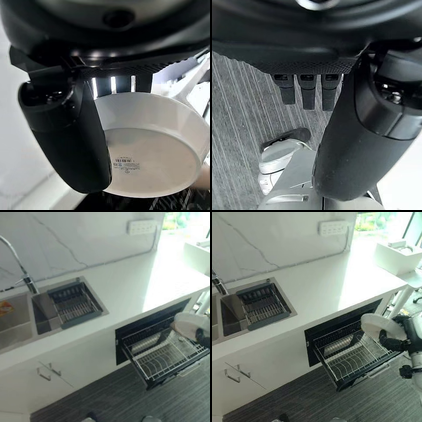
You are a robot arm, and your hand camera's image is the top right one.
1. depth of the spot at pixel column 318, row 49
5.8 cm
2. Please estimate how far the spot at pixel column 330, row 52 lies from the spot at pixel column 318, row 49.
0.5 cm
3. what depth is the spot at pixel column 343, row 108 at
7.2 cm
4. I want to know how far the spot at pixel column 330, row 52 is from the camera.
6.0 cm
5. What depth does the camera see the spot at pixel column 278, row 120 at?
58.4 cm
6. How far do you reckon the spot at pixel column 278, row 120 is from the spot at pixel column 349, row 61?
52.8 cm
